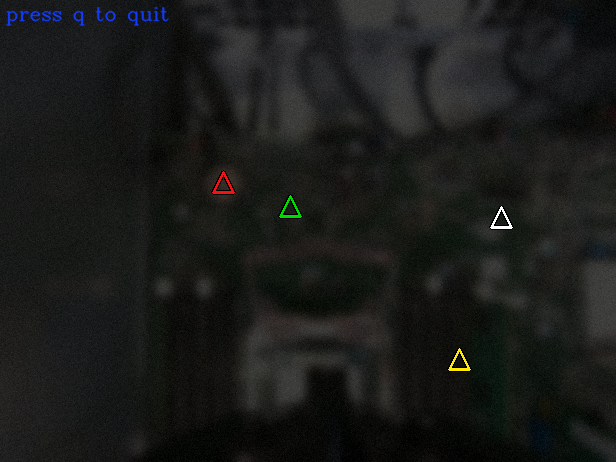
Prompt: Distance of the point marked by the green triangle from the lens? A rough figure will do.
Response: 0.21 m.

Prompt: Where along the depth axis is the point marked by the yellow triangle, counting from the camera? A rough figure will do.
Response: 0.20 m.

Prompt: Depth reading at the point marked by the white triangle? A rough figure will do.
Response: 0.21 m.

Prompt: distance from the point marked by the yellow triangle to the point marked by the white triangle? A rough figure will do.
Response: 0.08 m.

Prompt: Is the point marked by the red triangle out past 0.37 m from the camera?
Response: Nope.

